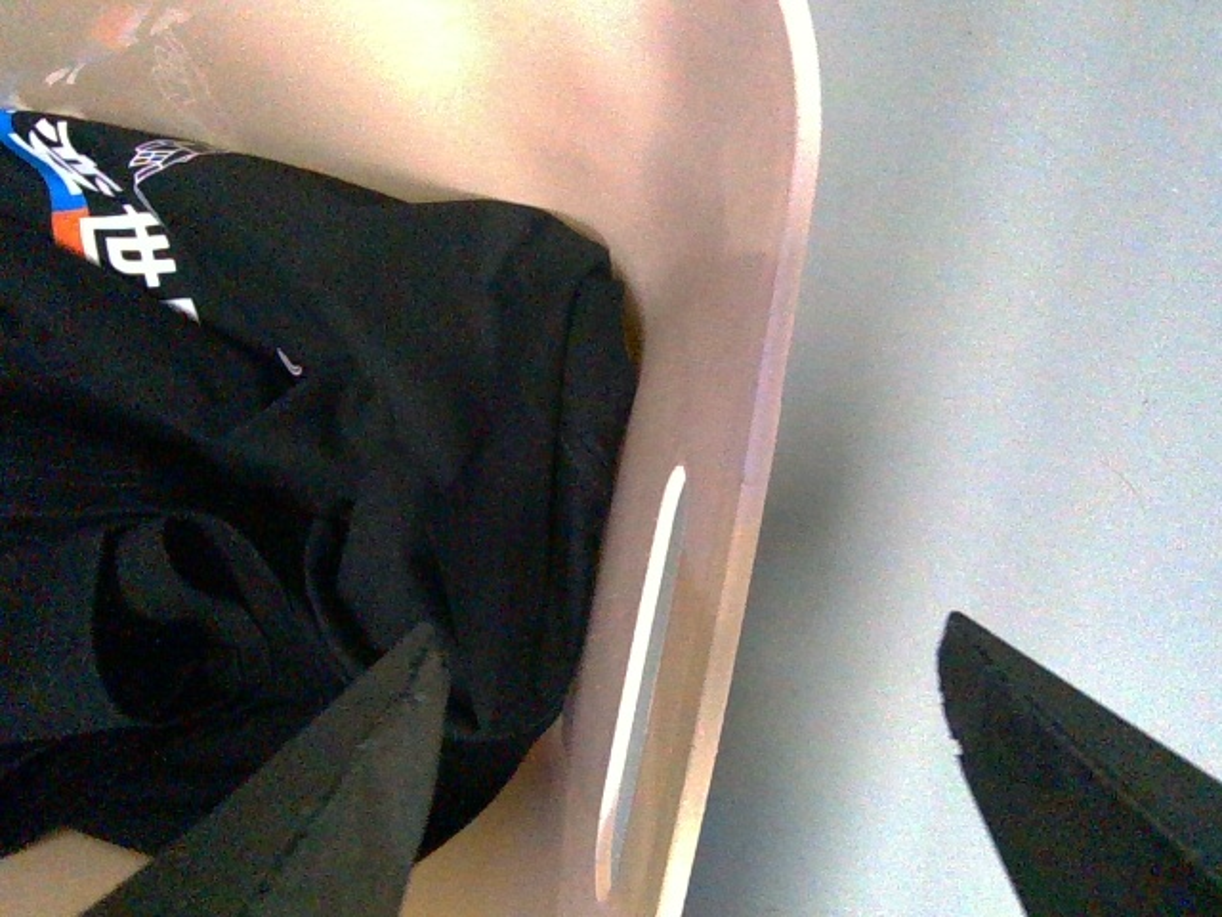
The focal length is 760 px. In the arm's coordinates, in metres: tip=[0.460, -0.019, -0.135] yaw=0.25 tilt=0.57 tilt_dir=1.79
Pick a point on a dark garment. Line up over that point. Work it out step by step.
Dark garment: at (316, 421)
Going straight down, the gripper lands at: (615, 546)
Offset right in the image ≈ -0.102 m
Offset up in the image ≈ 0.042 m
Image right, in the arm's axes = (cos(yaw), sin(yaw)) = (cos(0.25), sin(0.25)) = (0.969, 0.247)
Image up, in the arm's axes = (-sin(yaw), cos(yaw)) = (-0.247, 0.969)
Move = offset right × image right + offset up × image up = -0.102 × (0.969, 0.247) + 0.042 × (-0.247, 0.969) = (-0.109, 0.016) m
Goal = tip + move = (0.460, -0.019) + (-0.109, 0.016) = (0.351, -0.003) m
Length of the move = √((-0.109)² + 0.016²) = 0.110 m
Lined up before moving (within 0.02 m)? 0.110 ≥ 0.02, so no
